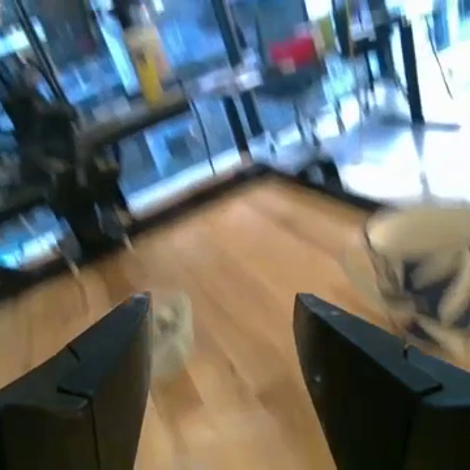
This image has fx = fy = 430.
<question>How far forward must the end effector still travel before its fingertips draw even with the blue-and-white patterned cup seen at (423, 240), in inches? Number only.</question>
<answer>8.2</answer>
<question>Do we move right or left to line up with the blue-and-white patterned cup?</question>
<answer>right</answer>
